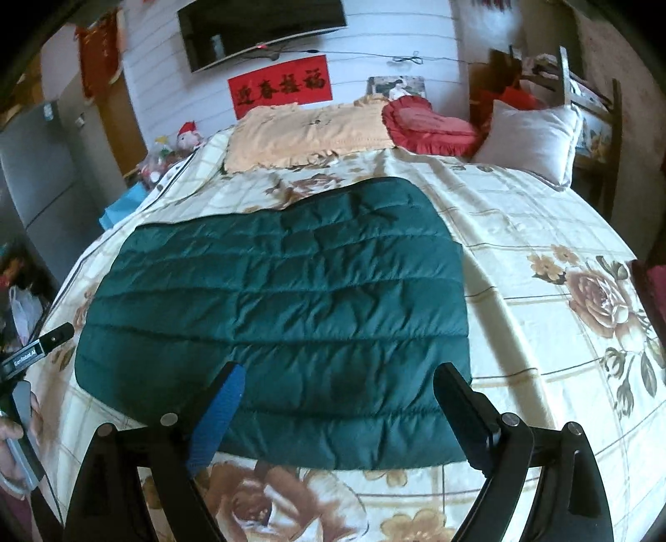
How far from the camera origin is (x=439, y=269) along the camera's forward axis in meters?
0.183

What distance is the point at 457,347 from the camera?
0.151 m

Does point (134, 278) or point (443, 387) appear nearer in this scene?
point (443, 387)

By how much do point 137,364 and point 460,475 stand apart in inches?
10.44

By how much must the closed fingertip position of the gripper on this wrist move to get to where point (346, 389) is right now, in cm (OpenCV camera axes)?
(0.5, 1.8, 1.4)

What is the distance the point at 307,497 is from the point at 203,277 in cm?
19.6

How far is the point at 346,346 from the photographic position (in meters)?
0.155

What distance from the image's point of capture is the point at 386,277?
179 millimetres

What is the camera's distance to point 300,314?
170mm

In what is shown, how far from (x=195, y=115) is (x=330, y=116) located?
77.5cm

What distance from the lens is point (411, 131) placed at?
74.0 cm

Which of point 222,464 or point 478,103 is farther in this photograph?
point 478,103

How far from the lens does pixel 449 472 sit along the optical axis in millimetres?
141

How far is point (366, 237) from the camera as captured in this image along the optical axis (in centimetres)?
20.8

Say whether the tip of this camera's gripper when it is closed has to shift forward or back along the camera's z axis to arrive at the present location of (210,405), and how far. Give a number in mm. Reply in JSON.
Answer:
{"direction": "back", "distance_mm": 53}

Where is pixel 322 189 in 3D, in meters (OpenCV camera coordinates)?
(-0.026, -0.220, 0.498)

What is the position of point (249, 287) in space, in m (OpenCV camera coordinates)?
(-0.066, -0.006, 0.190)

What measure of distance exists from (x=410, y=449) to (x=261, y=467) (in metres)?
0.113

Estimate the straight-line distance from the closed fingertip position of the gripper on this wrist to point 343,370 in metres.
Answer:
0.021

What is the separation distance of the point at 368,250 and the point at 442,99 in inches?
46.43

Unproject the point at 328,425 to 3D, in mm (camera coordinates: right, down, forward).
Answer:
(-4, 76, 137)

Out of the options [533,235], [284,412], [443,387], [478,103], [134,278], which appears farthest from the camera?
[478,103]

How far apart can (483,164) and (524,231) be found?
0.342 m

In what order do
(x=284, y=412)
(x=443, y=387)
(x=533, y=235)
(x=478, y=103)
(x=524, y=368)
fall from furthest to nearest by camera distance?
(x=478, y=103) > (x=533, y=235) > (x=524, y=368) > (x=284, y=412) > (x=443, y=387)

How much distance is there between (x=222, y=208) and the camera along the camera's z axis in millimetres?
524

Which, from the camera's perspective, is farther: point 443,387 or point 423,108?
point 423,108

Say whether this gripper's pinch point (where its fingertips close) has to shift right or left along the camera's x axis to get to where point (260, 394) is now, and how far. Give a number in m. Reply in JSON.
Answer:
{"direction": "left", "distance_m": 0.048}
